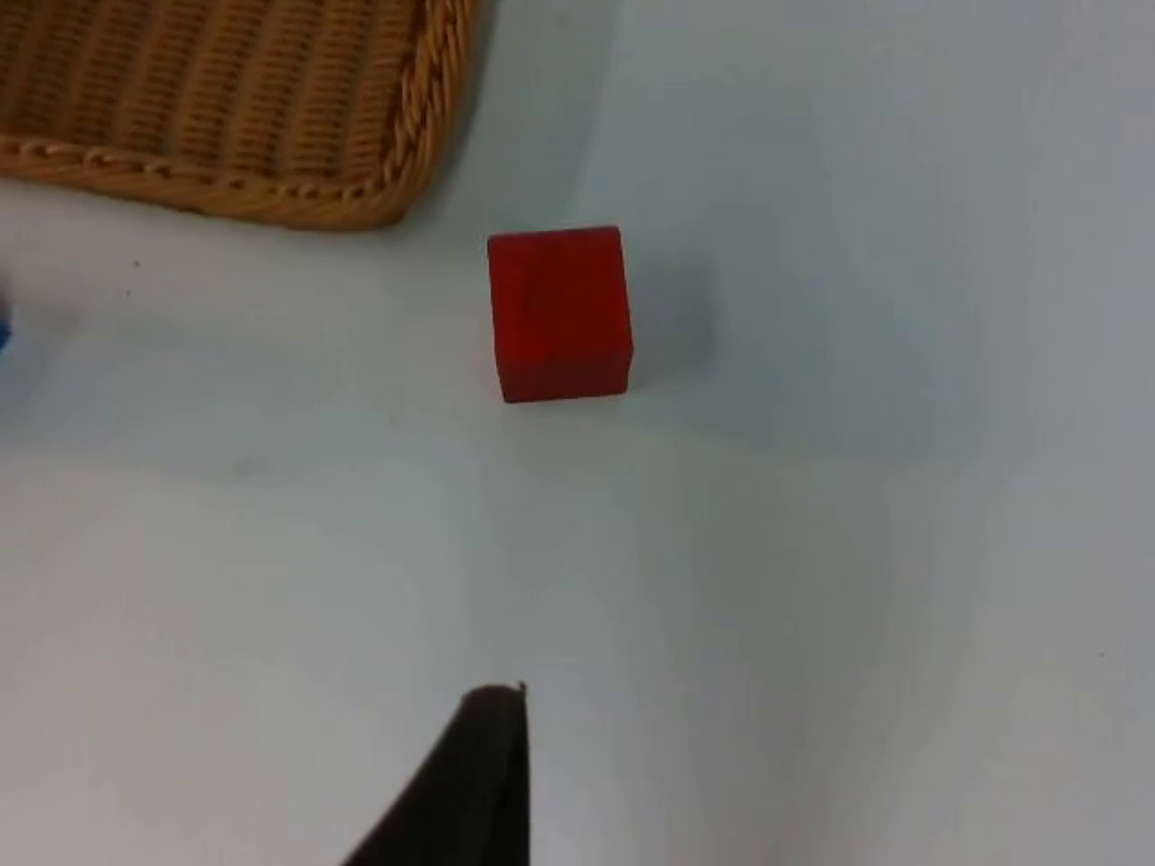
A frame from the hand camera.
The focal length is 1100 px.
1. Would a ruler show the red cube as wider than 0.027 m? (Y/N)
Y
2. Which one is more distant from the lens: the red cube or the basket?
basket
